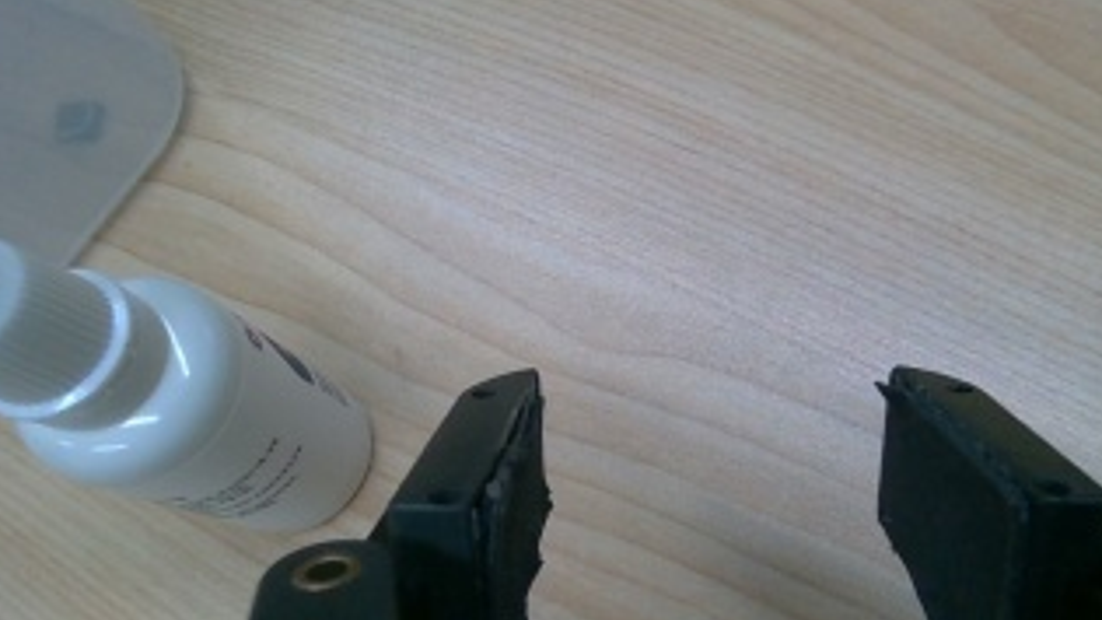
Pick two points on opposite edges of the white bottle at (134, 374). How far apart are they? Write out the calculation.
Actual size ≈ 2.8 cm
Edge pixels: (105, 484), (160, 281)
Size in pixels = √((160 − 105)² + (484 − 281)²) = 210 px
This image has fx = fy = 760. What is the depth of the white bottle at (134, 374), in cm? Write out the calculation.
Distance = focal length × actual size / size in pixels = 760 × 2.8 / 210 = 10.1 cm
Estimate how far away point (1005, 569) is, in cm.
7.1
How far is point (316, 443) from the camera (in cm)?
12.8
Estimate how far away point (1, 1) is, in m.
0.20
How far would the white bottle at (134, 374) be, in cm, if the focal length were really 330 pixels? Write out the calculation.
Distance = focal length × actual size / size in pixels = 330 × 2.8 / 210 = 4.4 cm
